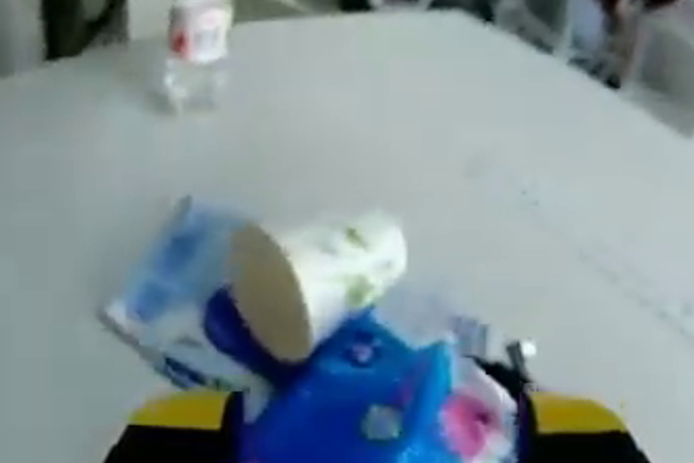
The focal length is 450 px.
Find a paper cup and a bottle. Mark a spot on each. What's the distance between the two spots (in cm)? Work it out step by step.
Paper cup: at (301, 278), depth ≈ 18.8 cm
Bottle: at (205, 1), depth ≈ 34.0 cm
Gap in the image plane ≈ 23.4 cm
Depth gap = 34.0 − 18.8 = 15.2 cm
Distance = √(gap in the image plane² + depth gap²) = √(23.4² + 15.2²) = 27.9 cm
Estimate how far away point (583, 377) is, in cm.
26.3
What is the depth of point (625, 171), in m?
0.534
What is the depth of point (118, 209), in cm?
29.5
